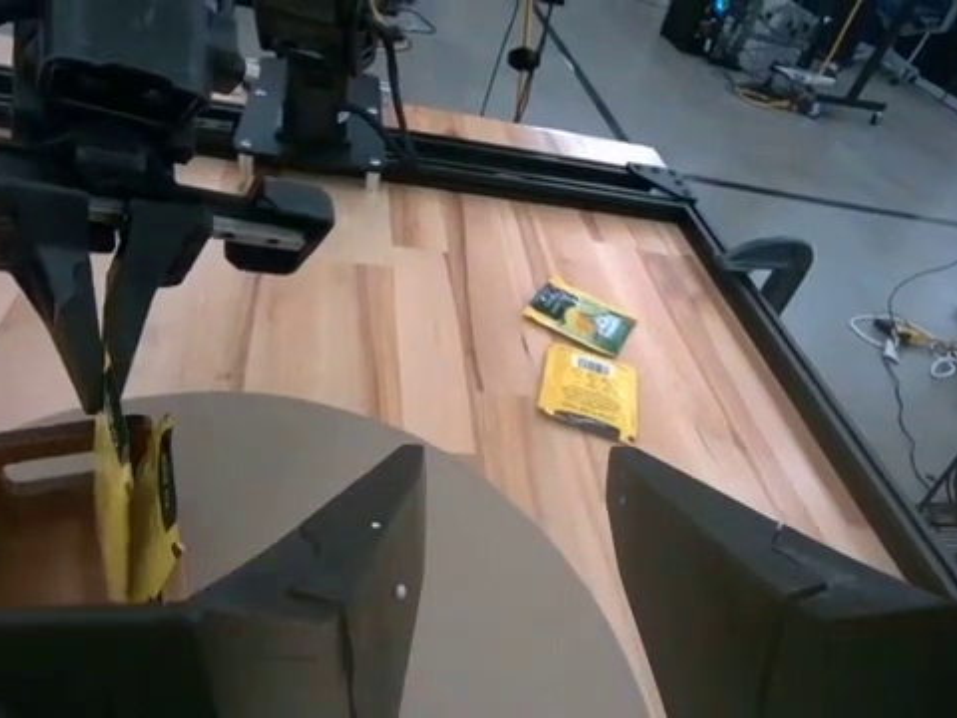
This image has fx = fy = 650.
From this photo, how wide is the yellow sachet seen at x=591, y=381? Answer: 65 millimeters
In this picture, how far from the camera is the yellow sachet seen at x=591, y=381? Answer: 437 millimeters
